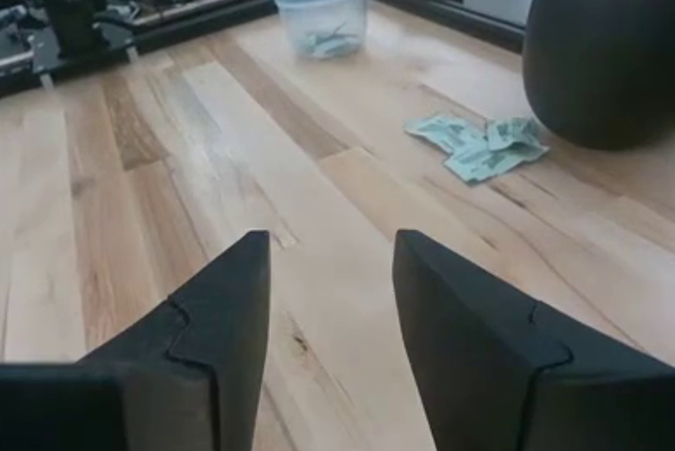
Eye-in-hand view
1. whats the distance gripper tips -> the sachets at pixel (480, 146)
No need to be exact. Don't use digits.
three hundred four millimetres
